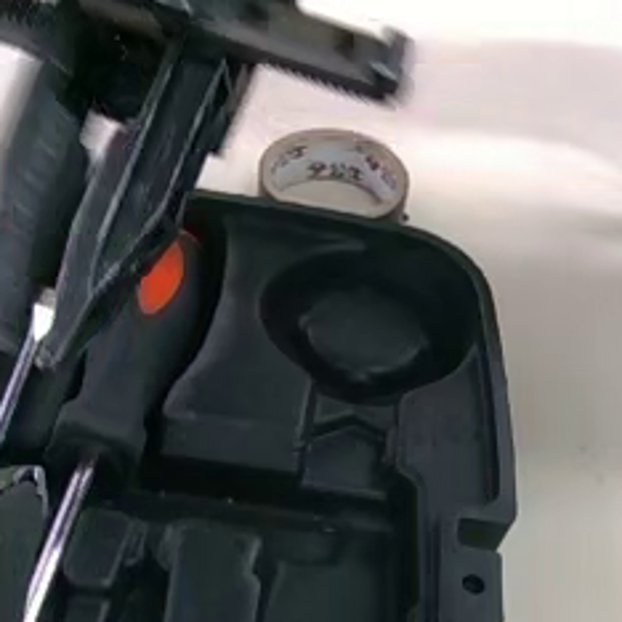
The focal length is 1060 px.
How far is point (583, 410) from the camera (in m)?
0.30
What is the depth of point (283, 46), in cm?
21.0
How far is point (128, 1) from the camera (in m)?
0.21
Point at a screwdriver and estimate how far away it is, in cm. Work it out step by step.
Position in the image: (142, 352)
Opposite edges: (55, 429), (137, 467)
Apparent size = sqrt((137 - 55)^2 + (467 - 429)^2) = 90 px
Actual size: about 2.1 cm
Distance = focal length * actual size / apparent size = 1060 * 2.1 / 90 = 24.7 cm
